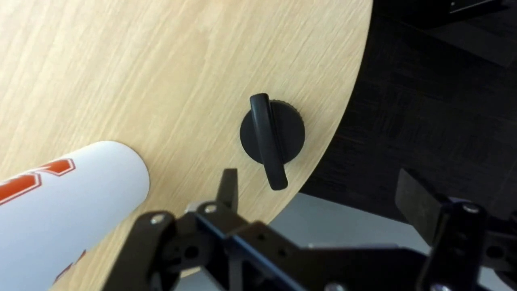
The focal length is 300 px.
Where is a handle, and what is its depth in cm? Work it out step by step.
Pixel: (263, 115)
Edges: (257, 94), (278, 189)
Size in pixels = sqrt((278 - 257)^2 + (189 - 94)^2) = 97 px
Physical size ≈ 9.1 cm
Distance from the camera = focal length * physical size / size in pixels = 300 * 9.1 / 97 = 28.1 cm
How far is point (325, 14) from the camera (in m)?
0.290
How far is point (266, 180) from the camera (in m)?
0.342
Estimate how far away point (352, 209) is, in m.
1.052
